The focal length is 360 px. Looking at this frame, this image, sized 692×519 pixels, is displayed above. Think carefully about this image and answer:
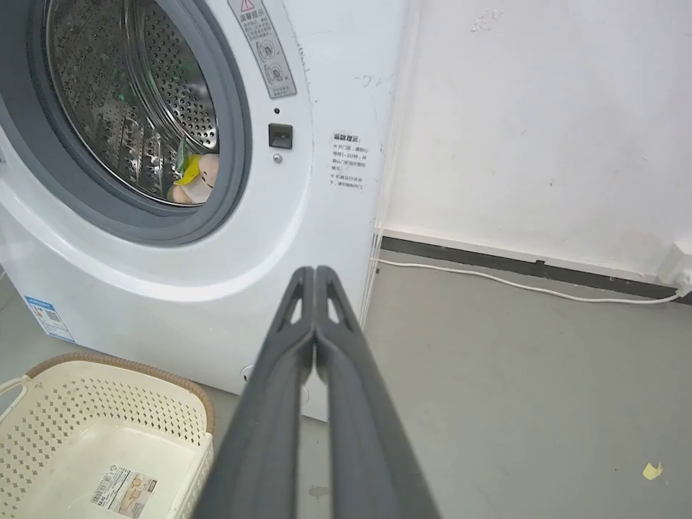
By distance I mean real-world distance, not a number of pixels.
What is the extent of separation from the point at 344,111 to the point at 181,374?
0.54m

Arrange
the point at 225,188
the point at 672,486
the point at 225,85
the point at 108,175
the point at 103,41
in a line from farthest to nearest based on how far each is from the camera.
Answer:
the point at 672,486, the point at 108,175, the point at 103,41, the point at 225,188, the point at 225,85

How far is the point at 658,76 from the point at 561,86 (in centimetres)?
15.6

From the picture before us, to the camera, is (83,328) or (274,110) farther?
(83,328)

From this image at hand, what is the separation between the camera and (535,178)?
811 millimetres

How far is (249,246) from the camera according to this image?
409mm

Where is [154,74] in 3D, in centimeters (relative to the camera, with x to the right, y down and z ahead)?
(-28.4, -27.5, 48.7)

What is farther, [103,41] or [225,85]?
[103,41]

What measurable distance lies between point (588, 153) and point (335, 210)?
67.8 cm

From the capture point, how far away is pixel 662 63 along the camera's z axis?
650mm

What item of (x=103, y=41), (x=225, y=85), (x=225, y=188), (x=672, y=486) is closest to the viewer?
(x=225, y=85)

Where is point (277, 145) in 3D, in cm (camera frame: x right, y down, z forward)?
(-6.5, -10.8, 32.7)

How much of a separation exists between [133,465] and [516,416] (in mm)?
647

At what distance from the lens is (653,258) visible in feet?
2.84

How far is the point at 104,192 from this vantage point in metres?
0.47

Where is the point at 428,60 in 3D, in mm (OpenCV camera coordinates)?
(161, -394, 713)

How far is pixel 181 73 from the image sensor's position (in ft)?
1.63

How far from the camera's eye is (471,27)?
669mm

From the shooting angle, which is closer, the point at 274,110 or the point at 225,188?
the point at 274,110

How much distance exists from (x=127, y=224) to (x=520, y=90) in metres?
0.74

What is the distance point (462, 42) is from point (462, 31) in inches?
0.72

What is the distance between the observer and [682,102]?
0.68 m

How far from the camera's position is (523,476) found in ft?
1.90
